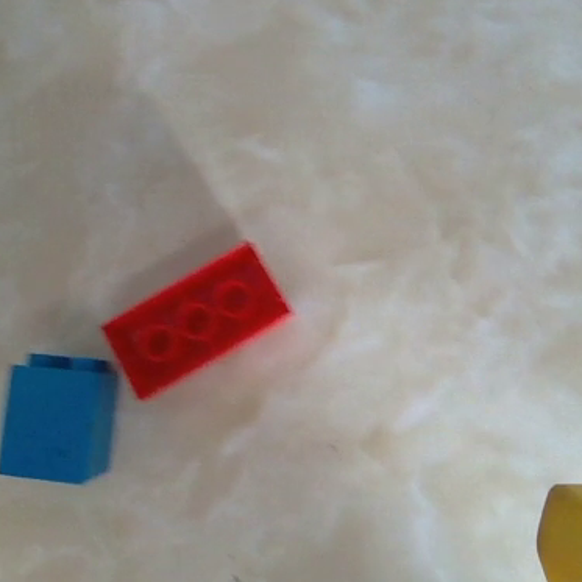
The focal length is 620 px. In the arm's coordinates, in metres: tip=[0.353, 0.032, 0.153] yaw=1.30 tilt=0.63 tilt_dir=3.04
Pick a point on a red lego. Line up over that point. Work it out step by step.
Red lego: at (223, 303)
Where the gripper would land: (283, 441)
Error right in the image ≈ -0.020 m
Error up in the image ≈ 0.052 m
Image right, in the arm's axes = (cos(yaw), sin(yaw)) = (cos(1.30), sin(1.30)) = (0.267, 0.964)
Image up, in the arm's axes = (-sin(yaw), cos(yaw)) = (-0.964, 0.267)
Move = error right × image right + error up × image up = -0.020 × (0.267, 0.964) + 0.052 × (-0.964, 0.267) = (-0.055, -0.005) m
New position = tip + move = (0.353, 0.032) + (-0.055, -0.005) = (0.298, 0.027) m
Length of the move = √((-0.055)² + (-0.005)²) = 0.055 m
Lined up already (within 0.02 m)? 0.055 ≥ 0.02, so no
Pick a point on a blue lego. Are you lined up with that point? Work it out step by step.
Blue lego: at (56, 439)
Where the gripper would land: (283, 441)
Error right in the image ≈ -0.076 m
Error up in the image ≈ 0.004 m
Image right, in the arm's axes = (cos(yaw), sin(yaw)) = (cos(1.30), sin(1.30)) = (0.267, 0.964)
Image up, in the arm's axes = (-sin(yaw), cos(yaw)) = (-0.964, 0.267)
Move = error right × image right + error up × image up = -0.076 × (0.267, 0.964) + 0.004 × (-0.964, 0.267) = (-0.024, -0.072) m
New position = tip + move = (0.353, 0.032) + (-0.024, -0.072) = (0.329, -0.040) m
Length of the move = √((-0.024)² + (-0.072)²) = 0.076 m
Lined up (within 0.02 m)? 0.076 ≥ 0.02, so no
